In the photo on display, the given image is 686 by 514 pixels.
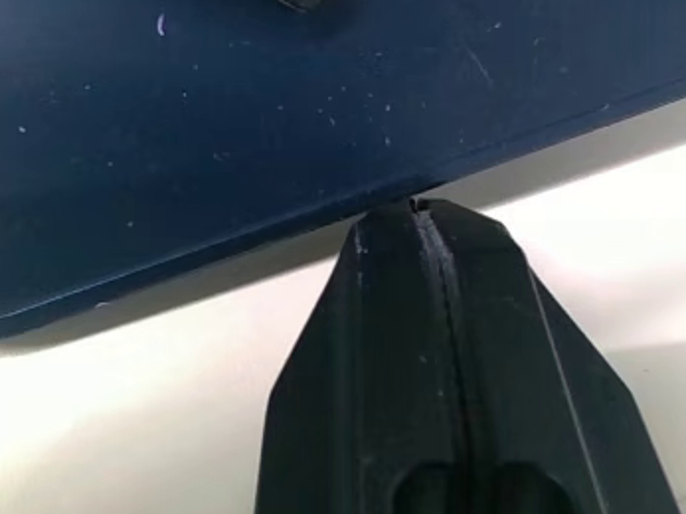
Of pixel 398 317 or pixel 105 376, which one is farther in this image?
pixel 105 376

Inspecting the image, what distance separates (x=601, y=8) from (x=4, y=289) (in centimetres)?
8.0

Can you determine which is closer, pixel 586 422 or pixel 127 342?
pixel 586 422

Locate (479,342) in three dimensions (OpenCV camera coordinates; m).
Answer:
(0.012, 0.007, 0.067)

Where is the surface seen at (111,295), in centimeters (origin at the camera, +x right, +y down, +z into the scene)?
(-2.6, 0.4, 8.9)

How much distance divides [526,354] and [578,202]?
66 millimetres

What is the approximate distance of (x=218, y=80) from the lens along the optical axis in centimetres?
8.4

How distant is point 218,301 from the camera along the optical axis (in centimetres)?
11.0

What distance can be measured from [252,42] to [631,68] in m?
0.053

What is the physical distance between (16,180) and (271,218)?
0.092 feet

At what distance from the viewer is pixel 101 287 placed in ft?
0.289

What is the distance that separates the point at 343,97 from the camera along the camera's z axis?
90 mm

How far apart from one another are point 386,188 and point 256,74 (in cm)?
2.1

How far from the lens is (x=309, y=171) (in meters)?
0.091

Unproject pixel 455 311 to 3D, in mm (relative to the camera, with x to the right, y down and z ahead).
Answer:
(10, 5, 71)

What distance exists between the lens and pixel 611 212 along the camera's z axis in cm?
12.8

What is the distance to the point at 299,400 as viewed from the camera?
65 millimetres

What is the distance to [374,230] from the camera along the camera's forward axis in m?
0.083

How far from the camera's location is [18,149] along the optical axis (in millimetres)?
80

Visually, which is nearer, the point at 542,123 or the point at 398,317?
the point at 398,317

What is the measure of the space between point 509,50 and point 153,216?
0.156ft
